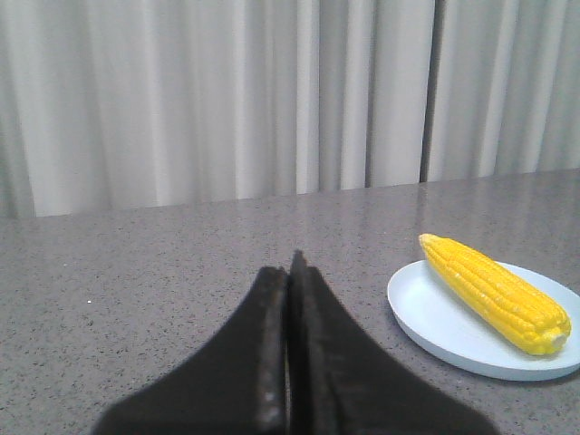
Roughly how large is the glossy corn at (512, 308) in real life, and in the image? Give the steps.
True span ≈ 16.1 cm
Edge pixels: (422, 248), (563, 342)
Span in pixels = √((563 − 422)² + (342 − 248)²) = 169 px
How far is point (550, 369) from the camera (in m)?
0.34
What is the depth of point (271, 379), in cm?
6.8
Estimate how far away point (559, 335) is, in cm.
35.9
